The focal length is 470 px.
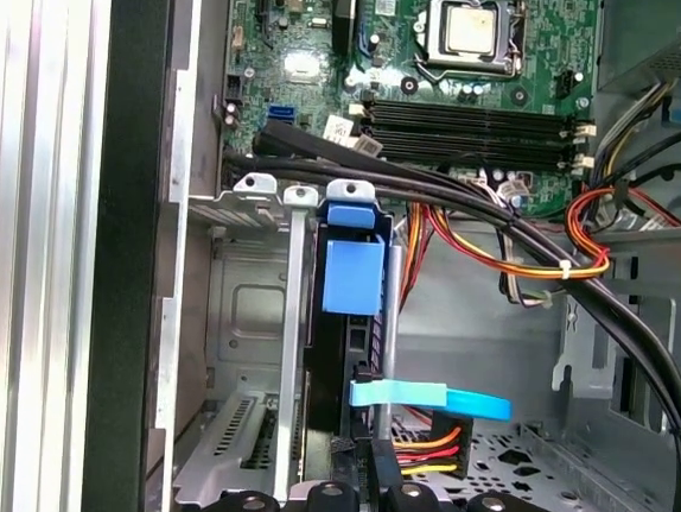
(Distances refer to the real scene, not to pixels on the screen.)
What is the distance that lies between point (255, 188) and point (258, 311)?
0.167m

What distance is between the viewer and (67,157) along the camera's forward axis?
320mm

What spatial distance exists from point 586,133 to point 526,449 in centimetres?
20.5

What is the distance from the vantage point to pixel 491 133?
31.0 cm

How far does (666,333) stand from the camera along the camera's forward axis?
0.242 m

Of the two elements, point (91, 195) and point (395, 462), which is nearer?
point (395, 462)

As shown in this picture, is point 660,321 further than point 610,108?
No

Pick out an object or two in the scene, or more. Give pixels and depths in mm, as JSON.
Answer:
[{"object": "disk", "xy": [351, 278], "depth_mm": 168}]

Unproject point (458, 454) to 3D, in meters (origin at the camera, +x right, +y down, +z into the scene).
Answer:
(0.045, 0.076, 0.176)

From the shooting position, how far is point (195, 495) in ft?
0.556

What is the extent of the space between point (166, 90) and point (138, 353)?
3.35 inches

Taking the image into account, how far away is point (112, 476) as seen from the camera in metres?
0.147

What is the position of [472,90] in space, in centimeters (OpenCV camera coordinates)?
(8.8, -10.9, 31.4)

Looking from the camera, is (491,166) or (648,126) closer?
(491,166)

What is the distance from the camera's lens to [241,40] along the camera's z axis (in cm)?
30.8

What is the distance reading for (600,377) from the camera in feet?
0.899

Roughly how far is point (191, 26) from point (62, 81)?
0.218 metres

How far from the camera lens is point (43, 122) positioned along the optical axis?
1.046 feet
